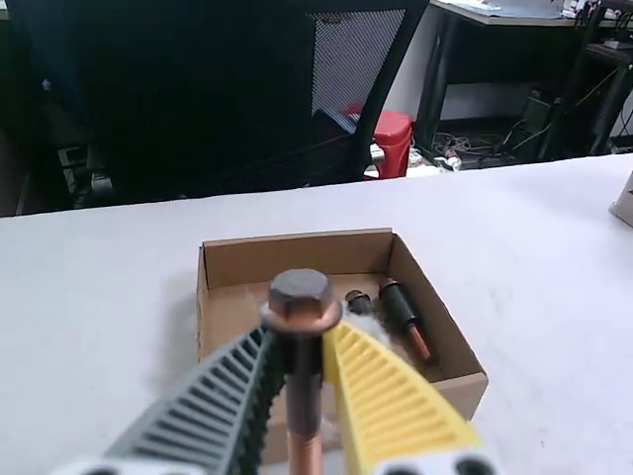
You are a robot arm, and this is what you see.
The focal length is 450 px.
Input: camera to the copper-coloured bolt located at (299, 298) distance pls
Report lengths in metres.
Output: 0.114 metres
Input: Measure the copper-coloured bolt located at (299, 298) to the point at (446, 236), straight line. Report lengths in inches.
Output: 13.7 inches
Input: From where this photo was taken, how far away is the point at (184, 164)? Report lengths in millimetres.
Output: 679 millimetres
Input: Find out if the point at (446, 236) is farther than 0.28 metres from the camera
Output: Yep
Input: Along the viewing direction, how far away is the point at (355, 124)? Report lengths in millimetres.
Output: 705 millimetres
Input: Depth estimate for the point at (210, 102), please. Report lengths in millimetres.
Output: 614 millimetres
